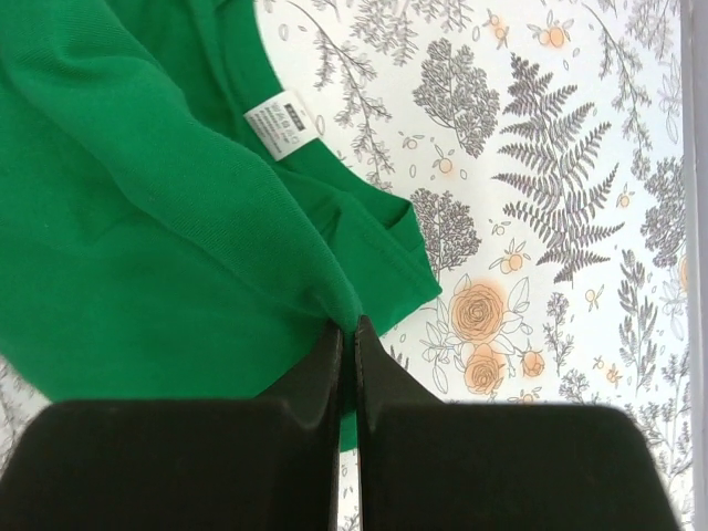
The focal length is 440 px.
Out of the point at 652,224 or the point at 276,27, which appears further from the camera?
the point at 652,224

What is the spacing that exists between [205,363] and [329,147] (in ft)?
0.458

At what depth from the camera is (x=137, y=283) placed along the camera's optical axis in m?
0.197

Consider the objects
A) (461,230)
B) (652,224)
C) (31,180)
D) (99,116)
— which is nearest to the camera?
(99,116)

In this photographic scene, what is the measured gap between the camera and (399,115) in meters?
0.267

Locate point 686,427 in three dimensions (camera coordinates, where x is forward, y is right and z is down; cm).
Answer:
(33.7, 26.1, 12.3)

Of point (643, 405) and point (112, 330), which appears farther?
point (643, 405)

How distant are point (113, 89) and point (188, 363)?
121mm

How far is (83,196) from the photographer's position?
18.7 centimetres

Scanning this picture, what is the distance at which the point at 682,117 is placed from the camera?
32.0 cm

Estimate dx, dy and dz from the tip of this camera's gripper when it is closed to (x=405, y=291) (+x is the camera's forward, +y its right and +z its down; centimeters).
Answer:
(12.3, 3.3, -0.6)

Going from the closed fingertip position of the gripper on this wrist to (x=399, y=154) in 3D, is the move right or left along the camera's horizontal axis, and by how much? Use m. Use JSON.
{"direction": "right", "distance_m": 0.029}

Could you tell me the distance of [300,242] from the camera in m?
0.151

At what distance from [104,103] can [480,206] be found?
21.6 cm

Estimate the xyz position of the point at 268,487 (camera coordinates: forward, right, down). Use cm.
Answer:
(3.4, -0.7, 1.7)

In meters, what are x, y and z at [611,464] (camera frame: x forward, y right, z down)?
(0.031, 0.018, 0.014)

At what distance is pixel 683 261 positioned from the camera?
0.328 metres

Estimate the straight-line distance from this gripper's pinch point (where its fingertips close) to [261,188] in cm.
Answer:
5.9

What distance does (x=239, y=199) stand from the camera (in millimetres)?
160

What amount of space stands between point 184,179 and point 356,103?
13.6 centimetres

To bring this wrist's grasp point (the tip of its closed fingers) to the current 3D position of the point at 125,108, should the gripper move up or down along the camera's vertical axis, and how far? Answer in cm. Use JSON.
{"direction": "up", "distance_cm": 7.8}

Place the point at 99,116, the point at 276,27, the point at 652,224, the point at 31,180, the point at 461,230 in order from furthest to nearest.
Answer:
1. the point at 652,224
2. the point at 461,230
3. the point at 276,27
4. the point at 31,180
5. the point at 99,116

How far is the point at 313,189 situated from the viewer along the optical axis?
9.73 inches

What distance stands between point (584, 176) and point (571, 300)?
0.287ft

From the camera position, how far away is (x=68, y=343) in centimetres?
19.7

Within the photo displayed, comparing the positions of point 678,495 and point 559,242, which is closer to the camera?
point 559,242

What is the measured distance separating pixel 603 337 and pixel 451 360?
0.397ft
